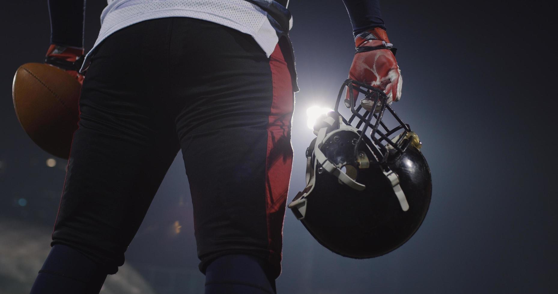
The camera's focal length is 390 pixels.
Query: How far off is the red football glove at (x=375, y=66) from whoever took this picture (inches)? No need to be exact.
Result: The camera is 29 in from the red football glove at (x=375, y=66).
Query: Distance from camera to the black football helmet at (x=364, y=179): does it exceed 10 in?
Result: yes
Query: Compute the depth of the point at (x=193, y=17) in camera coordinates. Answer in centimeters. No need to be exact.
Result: Somewhere near 60 cm.
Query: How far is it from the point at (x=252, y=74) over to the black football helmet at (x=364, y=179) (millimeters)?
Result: That's roughly 235 mm.
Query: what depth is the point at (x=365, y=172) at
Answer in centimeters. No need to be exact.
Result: It's 61 cm away.
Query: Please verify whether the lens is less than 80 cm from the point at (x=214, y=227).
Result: yes
